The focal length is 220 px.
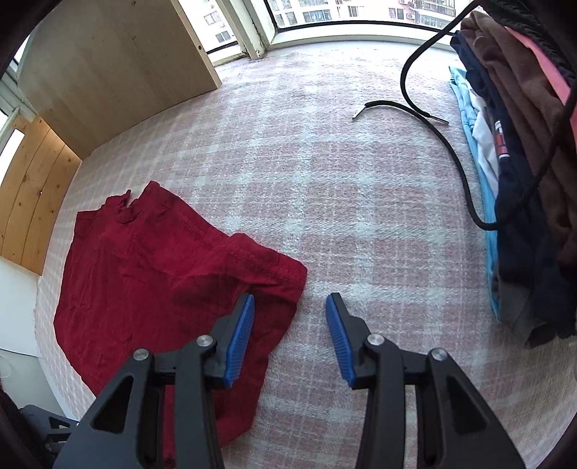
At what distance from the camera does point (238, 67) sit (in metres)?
0.261

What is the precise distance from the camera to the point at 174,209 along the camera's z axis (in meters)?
0.177

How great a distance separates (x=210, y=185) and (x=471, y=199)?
212 millimetres

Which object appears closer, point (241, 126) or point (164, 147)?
point (241, 126)

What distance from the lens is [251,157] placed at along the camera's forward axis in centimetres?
18.1

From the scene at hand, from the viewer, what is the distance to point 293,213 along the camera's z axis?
15.2cm

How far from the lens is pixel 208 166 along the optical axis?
0.194 metres

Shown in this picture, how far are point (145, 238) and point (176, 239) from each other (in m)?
0.037

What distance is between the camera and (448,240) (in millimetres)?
117

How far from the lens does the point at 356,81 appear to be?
18.4 centimetres

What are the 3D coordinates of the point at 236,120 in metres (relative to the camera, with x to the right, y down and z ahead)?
(-0.055, -0.128, 0.207)

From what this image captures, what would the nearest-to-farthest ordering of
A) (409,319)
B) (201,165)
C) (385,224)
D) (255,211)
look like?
(409,319), (385,224), (255,211), (201,165)

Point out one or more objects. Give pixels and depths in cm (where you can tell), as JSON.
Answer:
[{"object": "red garment", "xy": [162, 281], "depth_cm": 15.4}, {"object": "wooden panel", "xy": [108, 72]}, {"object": "black cable", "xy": [431, 124]}]

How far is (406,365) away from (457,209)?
114 mm

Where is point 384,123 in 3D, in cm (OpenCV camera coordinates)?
(8.1, -9.9, 15.7)

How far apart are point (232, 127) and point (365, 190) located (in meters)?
0.150

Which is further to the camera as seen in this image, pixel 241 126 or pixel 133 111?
pixel 133 111

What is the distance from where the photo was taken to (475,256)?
0.353ft
